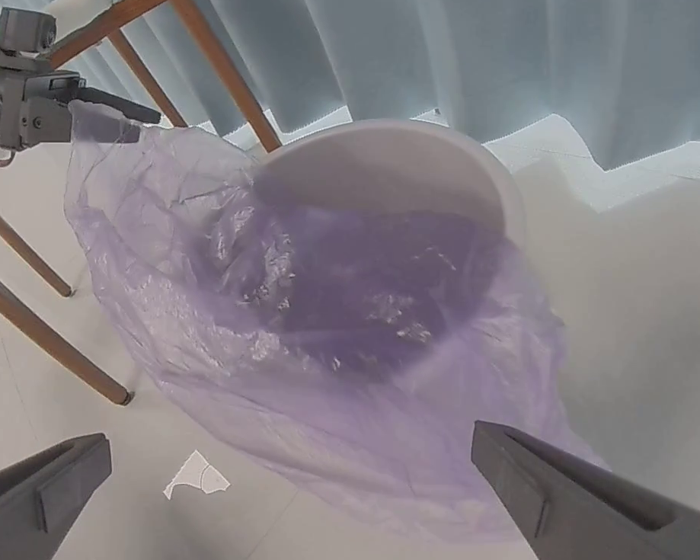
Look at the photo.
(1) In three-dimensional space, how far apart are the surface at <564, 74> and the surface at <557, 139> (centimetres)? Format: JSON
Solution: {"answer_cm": 11.7}
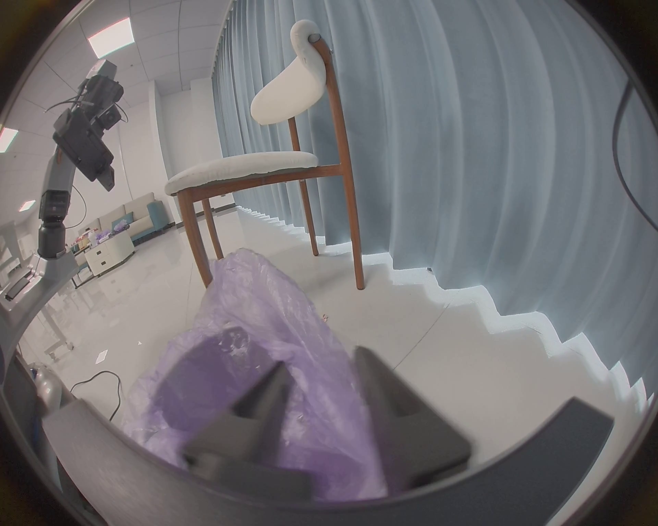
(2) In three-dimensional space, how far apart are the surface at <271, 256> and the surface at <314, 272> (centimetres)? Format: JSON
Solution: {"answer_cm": 32.9}
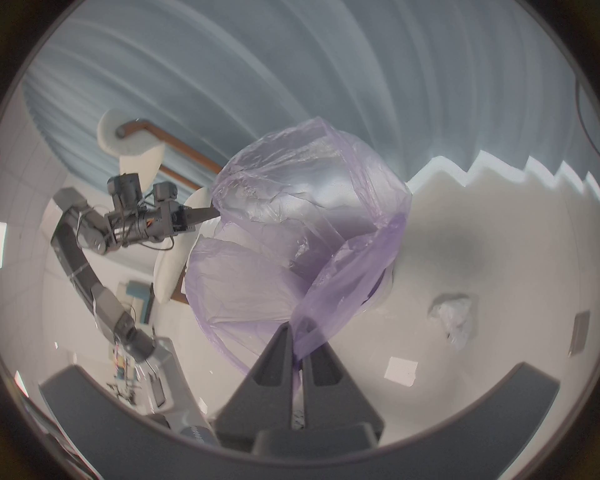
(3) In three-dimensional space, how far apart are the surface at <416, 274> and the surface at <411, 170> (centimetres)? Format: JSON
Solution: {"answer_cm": 33.3}
